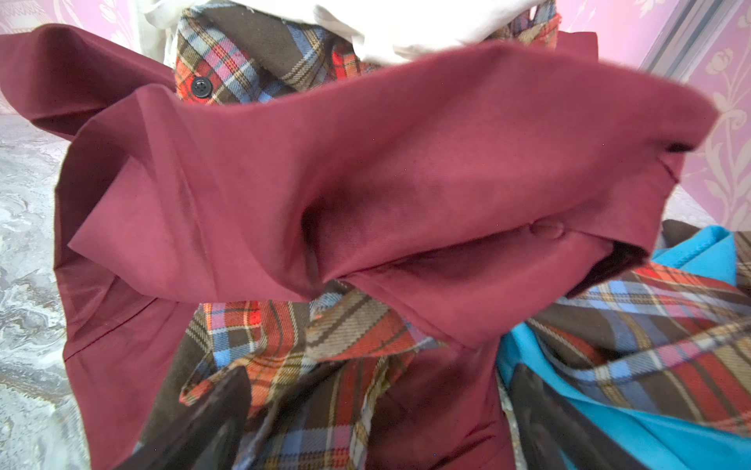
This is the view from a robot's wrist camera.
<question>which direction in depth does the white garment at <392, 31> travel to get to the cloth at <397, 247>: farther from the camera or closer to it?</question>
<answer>Closer.</answer>
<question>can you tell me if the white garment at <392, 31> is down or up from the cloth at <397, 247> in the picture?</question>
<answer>Up.</answer>
